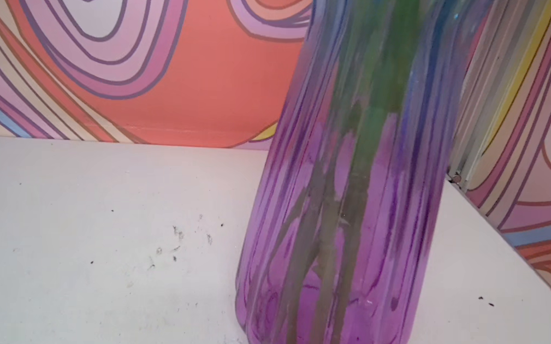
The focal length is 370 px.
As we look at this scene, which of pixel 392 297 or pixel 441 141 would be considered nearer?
pixel 441 141

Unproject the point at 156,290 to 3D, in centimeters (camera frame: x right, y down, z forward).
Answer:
(-8.2, 7.7, 24.2)

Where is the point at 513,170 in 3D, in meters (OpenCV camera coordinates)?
(0.276, 0.001, 0.435)

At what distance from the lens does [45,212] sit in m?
0.298

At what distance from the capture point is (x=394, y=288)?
167mm

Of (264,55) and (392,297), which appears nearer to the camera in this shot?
(392,297)

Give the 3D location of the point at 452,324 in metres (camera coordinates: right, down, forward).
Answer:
(0.123, 0.100, 0.249)

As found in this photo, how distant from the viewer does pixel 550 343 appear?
0.245 meters

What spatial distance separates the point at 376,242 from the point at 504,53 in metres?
0.394

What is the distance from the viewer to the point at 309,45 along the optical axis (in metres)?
0.159

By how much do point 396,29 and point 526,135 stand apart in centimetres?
38.1

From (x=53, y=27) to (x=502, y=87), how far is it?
0.513m

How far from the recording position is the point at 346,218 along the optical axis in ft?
0.529

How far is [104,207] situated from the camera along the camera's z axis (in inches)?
12.36

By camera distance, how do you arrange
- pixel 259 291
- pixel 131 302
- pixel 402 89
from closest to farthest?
pixel 402 89 → pixel 259 291 → pixel 131 302

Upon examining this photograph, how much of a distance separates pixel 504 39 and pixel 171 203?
40.9 centimetres

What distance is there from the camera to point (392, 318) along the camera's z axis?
174 mm

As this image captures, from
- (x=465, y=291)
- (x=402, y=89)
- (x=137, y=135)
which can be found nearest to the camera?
(x=402, y=89)

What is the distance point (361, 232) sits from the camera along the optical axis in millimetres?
160

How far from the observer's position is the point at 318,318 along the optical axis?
0.176 meters

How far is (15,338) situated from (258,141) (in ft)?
1.097

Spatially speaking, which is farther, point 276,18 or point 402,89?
point 276,18

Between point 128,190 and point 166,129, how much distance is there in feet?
0.448
